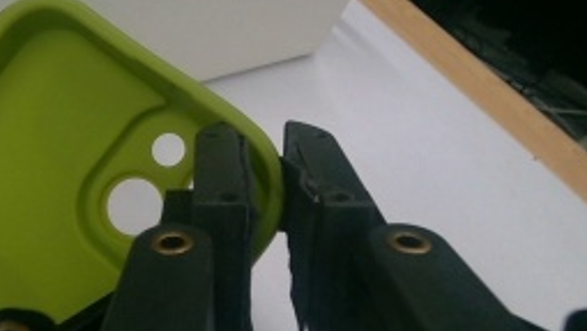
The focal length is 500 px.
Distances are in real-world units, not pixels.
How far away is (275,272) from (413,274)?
7.12 inches

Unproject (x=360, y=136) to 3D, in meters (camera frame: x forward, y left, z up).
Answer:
(0.324, -0.041, 0.019)

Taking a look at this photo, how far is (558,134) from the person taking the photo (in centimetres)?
45.5

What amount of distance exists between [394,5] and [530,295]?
0.298 metres

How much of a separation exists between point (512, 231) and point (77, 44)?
0.296m

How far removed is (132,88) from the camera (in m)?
0.091

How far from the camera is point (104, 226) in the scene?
0.092 m

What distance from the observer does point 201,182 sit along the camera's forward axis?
0.247 ft

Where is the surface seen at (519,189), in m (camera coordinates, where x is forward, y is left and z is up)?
(0.352, -0.145, -0.015)

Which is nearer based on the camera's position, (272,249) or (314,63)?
(272,249)

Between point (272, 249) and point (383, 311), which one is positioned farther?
point (272, 249)

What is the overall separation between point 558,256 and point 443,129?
0.101m

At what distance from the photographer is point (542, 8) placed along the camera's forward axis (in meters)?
1.856

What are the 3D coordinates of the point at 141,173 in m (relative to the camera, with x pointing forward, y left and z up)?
(0.092, 0.029, -0.002)

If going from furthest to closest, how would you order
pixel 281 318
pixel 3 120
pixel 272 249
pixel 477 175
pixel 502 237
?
pixel 477 175, pixel 502 237, pixel 272 249, pixel 281 318, pixel 3 120

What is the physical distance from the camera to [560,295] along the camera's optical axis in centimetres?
30.6

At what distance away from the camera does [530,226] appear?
0.333m

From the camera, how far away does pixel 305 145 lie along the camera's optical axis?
92mm

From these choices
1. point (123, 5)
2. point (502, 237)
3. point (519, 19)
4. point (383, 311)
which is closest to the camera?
point (383, 311)

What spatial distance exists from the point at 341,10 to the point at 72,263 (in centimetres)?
26.9

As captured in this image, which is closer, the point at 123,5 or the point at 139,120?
the point at 139,120

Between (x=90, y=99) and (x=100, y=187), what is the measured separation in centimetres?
1.7

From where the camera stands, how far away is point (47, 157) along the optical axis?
3.51 inches
